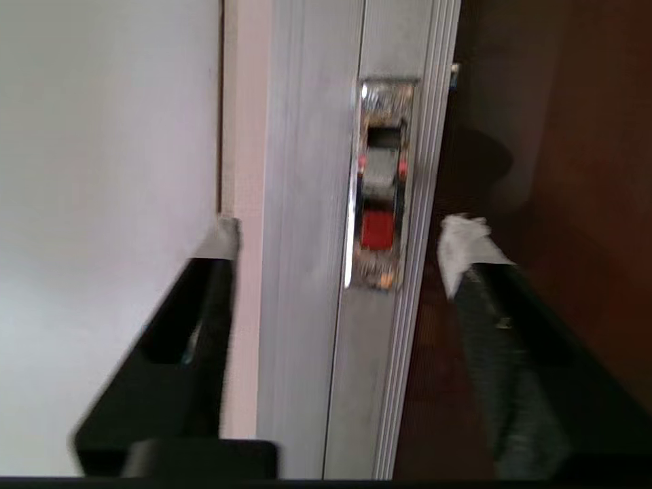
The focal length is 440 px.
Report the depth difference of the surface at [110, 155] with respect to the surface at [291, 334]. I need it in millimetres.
about 241 millimeters
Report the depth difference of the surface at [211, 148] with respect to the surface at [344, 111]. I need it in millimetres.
about 251 millimeters
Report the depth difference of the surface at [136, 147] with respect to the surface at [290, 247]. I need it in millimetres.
about 244 millimeters
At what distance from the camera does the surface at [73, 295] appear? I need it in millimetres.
about 483 millimeters
